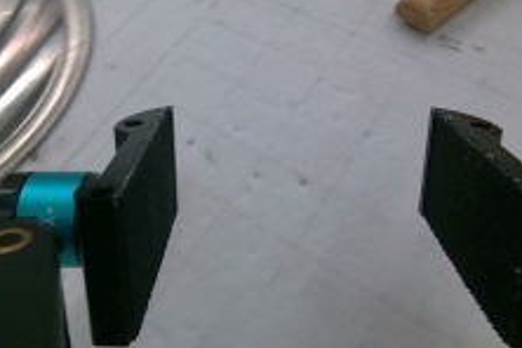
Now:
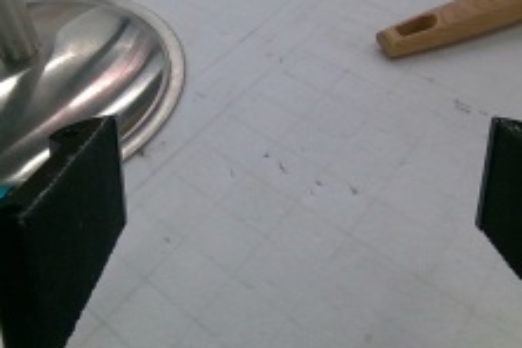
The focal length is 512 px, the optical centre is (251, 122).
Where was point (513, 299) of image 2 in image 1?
hidden
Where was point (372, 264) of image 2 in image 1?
[324, 286]
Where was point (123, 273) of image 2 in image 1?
hidden
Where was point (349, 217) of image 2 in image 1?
[294, 221]
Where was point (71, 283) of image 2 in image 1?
on the gripper
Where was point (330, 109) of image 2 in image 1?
[274, 67]
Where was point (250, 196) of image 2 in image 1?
hidden
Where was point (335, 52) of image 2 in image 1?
out of view
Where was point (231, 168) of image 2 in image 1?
hidden
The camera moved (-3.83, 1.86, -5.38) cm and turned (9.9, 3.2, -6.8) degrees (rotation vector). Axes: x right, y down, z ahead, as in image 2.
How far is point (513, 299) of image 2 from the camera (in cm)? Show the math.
In image 1: hidden, so can't triangulate
Estimated depth ≈ 17.6 cm
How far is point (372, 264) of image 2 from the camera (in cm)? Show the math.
In image 1: (324, 286)
Lens distortion: small
With the camera's turn undone = (324, 286) rotated by (-9.9, -3.2, 6.8) degrees = (273, 395)
Shift in y = 395 - 264 = 131 px
Pixels from centre = 395 - 122 = 273 px
Depth = (focal length * move down - pixels from centre * move ahead) / shift = (512 * 1.86 - 273 * (-5.38)) / 131 = (952.32 - (-1468.74)) / 131 = 2421.06 / 131 = 18.5 cm
